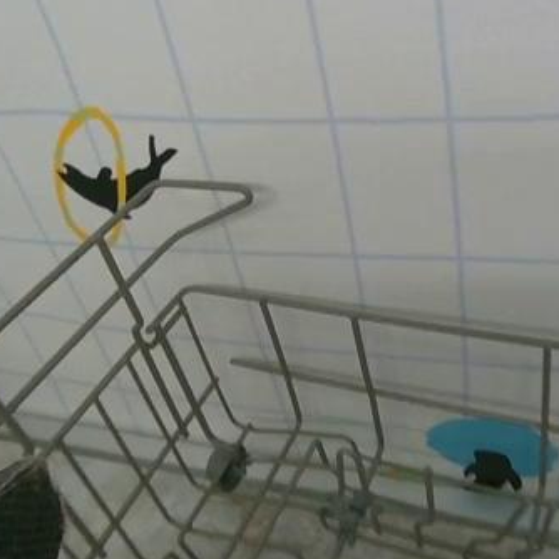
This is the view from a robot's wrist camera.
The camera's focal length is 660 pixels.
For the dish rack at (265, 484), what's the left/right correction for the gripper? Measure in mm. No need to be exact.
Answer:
left: 70
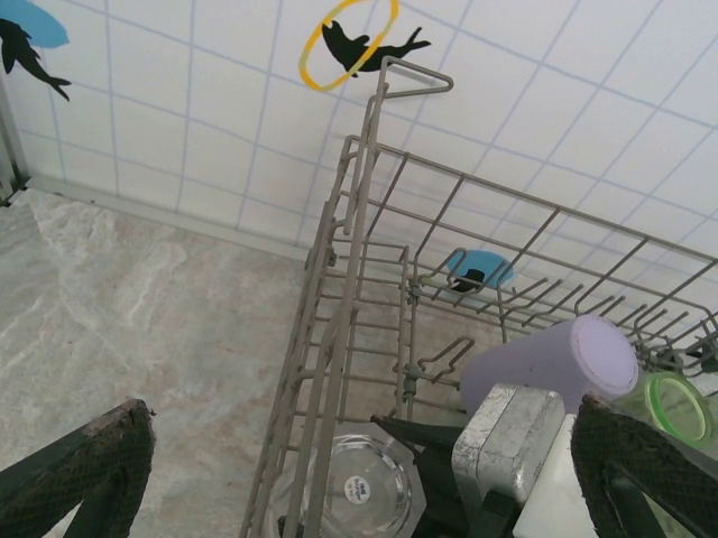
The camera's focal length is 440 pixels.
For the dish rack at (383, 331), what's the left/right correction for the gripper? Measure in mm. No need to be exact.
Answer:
right: 25
